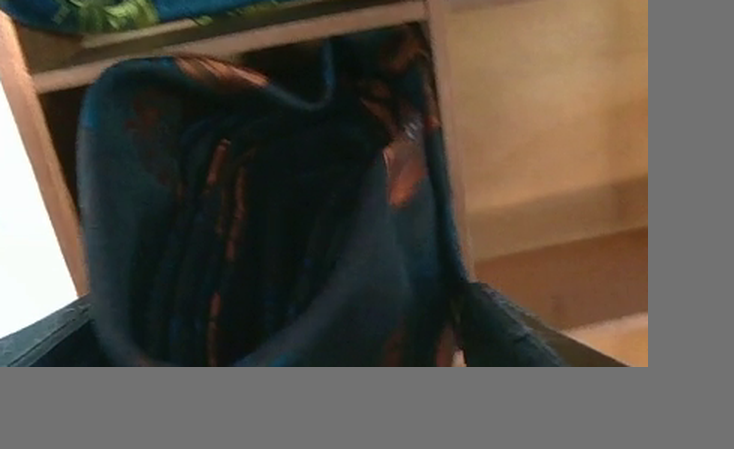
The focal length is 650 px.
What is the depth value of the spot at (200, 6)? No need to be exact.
158 millimeters
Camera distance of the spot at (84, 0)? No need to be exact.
138 millimeters
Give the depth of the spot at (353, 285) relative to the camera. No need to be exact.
109 millimeters
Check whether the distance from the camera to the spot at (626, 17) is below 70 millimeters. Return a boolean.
false
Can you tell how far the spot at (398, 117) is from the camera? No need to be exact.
138 millimeters
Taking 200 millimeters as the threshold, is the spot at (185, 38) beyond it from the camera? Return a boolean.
false
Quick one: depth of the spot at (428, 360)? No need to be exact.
131 millimeters
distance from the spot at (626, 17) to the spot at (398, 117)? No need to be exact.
87 millimeters
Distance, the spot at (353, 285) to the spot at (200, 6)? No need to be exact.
84 millimeters
